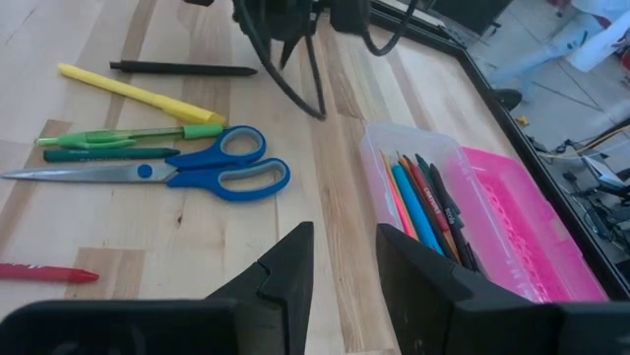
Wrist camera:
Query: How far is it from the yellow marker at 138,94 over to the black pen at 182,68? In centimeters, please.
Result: Roughly 6.1 centimeters in a straight line.
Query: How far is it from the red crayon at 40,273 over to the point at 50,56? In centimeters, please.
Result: Roughly 19.4 centimeters in a straight line.
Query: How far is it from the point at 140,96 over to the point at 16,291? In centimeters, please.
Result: Roughly 16.8 centimeters in a straight line.
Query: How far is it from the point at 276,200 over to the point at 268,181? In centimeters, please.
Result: Roughly 1.9 centimeters in a straight line.
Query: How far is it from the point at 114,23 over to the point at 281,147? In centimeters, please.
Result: Roughly 21.4 centimeters in a straight line.
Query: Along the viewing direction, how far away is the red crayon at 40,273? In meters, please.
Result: About 0.179 meters.
